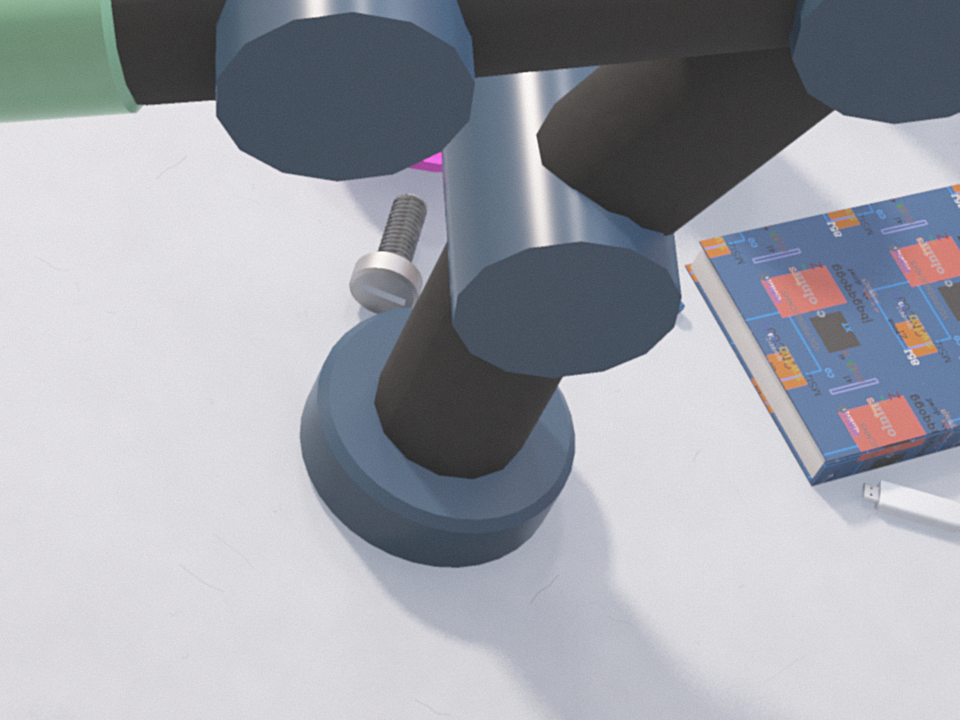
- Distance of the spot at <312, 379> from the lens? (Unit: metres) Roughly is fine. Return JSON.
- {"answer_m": 1.3}
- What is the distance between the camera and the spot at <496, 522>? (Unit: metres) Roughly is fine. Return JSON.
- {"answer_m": 1.3}
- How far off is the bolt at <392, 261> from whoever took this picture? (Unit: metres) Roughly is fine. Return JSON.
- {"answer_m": 1.3}
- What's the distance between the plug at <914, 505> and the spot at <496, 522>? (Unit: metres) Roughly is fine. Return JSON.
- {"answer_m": 0.2}
